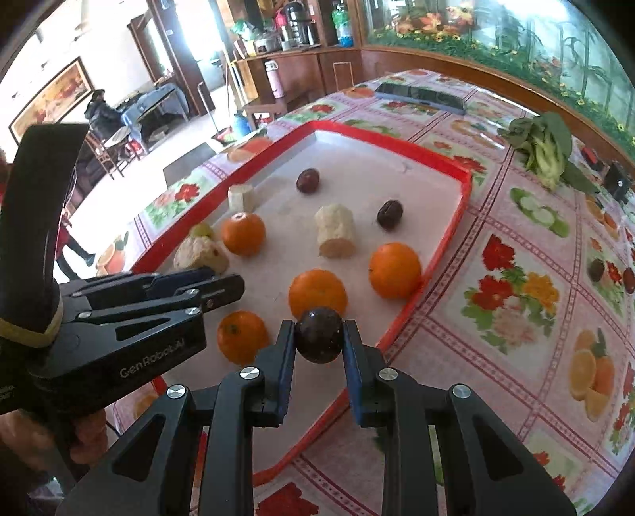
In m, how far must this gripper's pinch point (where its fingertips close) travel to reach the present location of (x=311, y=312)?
0.019

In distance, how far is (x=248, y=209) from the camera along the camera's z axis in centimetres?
22.1

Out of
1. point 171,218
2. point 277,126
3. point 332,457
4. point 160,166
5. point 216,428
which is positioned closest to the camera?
point 216,428

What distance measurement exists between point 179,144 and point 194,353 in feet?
10.256

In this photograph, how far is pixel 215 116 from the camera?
2581mm

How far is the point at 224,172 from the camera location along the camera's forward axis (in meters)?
0.273

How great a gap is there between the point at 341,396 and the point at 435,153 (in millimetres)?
220

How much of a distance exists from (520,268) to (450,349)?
0.327 ft

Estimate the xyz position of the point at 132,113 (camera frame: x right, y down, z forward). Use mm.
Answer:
(-2394, -1971, 2034)

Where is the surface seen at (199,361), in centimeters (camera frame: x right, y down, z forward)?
(-8.4, 7.0, 15.4)

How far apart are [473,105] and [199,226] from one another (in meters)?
0.496

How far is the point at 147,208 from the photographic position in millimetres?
266

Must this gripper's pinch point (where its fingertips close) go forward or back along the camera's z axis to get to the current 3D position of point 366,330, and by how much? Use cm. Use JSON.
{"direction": "forward", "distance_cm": 2.1}

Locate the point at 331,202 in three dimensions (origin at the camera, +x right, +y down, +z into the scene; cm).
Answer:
(1.5, -5.7, 21.6)

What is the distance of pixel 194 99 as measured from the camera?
2614 millimetres

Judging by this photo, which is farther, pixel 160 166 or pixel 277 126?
pixel 160 166

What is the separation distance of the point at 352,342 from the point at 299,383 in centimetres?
6.3

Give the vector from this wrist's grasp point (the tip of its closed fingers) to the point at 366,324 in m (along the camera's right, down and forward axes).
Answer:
(0.031, 0.002, 0.023)

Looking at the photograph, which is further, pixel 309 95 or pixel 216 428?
pixel 309 95

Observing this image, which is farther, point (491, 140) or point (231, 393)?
point (491, 140)

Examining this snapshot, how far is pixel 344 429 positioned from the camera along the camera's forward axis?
0.121 metres

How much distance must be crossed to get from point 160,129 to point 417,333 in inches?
165.57

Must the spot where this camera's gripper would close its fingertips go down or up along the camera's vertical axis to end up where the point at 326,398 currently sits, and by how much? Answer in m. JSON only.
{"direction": "down", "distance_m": 0.044}

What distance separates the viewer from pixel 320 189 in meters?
0.228

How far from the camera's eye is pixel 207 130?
2321mm

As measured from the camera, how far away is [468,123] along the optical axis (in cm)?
28.0

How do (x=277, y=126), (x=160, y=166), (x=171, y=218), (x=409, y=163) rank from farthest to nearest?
(x=160, y=166)
(x=277, y=126)
(x=171, y=218)
(x=409, y=163)
